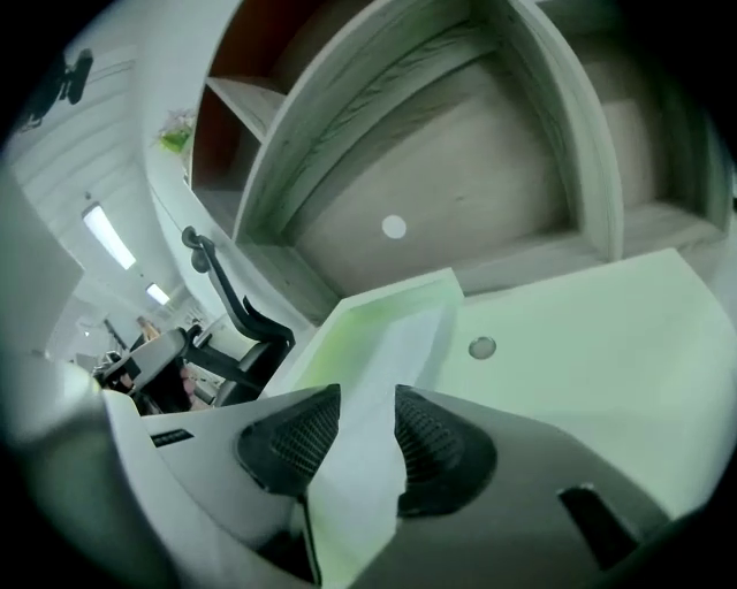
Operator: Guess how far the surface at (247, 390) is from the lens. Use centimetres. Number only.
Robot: 56.0
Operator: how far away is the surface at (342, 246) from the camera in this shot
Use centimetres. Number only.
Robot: 42.0
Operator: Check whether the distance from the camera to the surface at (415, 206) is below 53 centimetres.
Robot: Yes.
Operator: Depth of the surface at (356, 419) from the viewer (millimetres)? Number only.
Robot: 187
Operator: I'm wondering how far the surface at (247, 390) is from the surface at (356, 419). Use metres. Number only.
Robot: 0.640
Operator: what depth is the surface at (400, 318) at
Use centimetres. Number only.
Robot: 28.1
